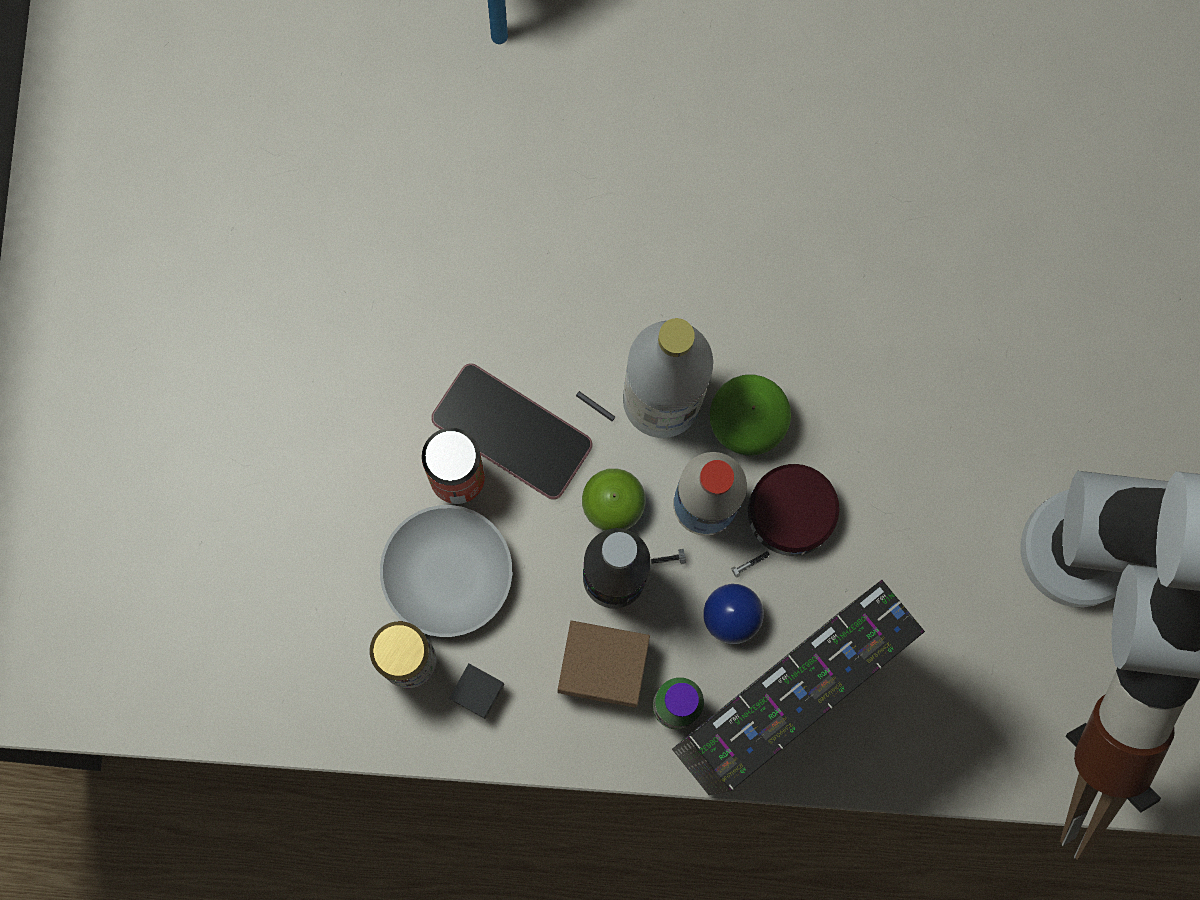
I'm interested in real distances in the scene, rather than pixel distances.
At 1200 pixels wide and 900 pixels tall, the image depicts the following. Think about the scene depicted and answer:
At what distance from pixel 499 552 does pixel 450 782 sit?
2.657 ft

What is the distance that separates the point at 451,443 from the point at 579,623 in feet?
0.69

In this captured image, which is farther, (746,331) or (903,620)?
(746,331)

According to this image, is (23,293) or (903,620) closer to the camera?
(903,620)

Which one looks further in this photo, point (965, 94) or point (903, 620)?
point (965, 94)

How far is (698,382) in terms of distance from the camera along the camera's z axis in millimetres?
2068

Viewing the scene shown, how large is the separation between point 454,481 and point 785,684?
1.249ft

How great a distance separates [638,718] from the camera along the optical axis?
2.22m

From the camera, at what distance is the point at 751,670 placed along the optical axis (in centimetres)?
222.9

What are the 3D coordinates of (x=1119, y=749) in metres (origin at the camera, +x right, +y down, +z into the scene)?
(0.434, 0.250, 1.959)

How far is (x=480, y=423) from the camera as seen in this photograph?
7.394ft

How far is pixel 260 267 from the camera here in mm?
2283

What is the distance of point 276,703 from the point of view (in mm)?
2217

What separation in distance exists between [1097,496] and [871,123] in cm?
49.2

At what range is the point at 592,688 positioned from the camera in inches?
85.29

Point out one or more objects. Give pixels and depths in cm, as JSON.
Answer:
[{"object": "bottle", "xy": [709, 493], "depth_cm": 208.3}]

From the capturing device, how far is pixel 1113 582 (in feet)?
7.26

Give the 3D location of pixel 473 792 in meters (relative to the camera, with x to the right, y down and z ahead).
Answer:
(-0.159, 0.432, 2.957)
